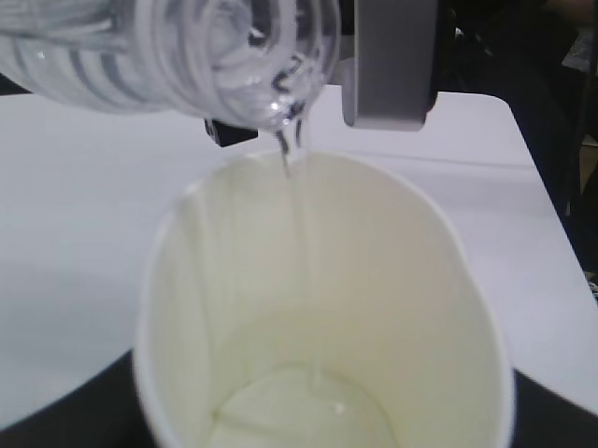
The real-world distance between pixel (11, 161) and pixel (503, 227) is approximately 39.3 centimetres.
Seen from the camera, pixel (91, 234) lies at a depth of 31.4 centimetres.
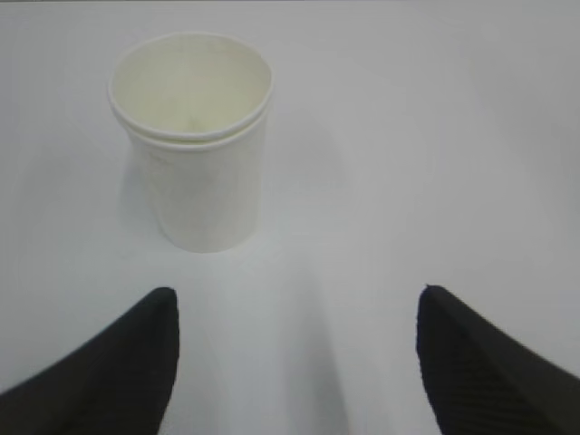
The real-world distance between pixel (304, 323) and the paper cup @ (191, 145) is approximately 9.8 centimetres.
Seen from the camera, the paper cup @ (191, 145) lies at a depth of 16.7 centimetres.
